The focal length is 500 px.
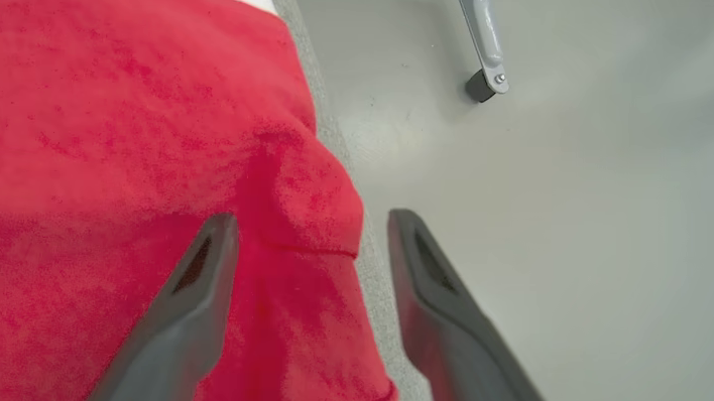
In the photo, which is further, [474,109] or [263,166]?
[474,109]

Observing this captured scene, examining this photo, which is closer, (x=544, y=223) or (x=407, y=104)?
(x=407, y=104)

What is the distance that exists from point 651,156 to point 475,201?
1.651ft

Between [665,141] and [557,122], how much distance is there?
1.086 feet

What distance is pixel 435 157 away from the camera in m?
0.766

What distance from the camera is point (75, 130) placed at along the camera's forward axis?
0.139 meters

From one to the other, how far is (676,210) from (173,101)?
3.708 ft

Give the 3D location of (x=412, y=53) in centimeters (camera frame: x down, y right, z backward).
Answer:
(-23.1, 8.6, -78.7)

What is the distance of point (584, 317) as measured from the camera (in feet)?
2.733

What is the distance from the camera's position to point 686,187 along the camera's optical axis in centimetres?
109.2

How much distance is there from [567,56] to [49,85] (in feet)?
3.306

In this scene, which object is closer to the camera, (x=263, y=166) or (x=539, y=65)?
(x=263, y=166)

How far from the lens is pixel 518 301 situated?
2.537 feet

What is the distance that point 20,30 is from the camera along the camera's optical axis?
0.143m

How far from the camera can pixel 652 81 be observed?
113.3 centimetres

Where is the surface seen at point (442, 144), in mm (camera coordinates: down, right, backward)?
(-86, 129, -782)

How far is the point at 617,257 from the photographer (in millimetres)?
917

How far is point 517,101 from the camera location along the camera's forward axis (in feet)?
2.940

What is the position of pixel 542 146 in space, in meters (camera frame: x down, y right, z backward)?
(-0.094, 0.316, -0.898)

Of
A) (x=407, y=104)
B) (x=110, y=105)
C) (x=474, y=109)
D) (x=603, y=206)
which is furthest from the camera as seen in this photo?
(x=603, y=206)

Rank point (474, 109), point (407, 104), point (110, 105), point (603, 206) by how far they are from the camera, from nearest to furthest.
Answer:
1. point (110, 105)
2. point (407, 104)
3. point (474, 109)
4. point (603, 206)

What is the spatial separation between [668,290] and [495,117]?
0.455 metres

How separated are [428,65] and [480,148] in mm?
157
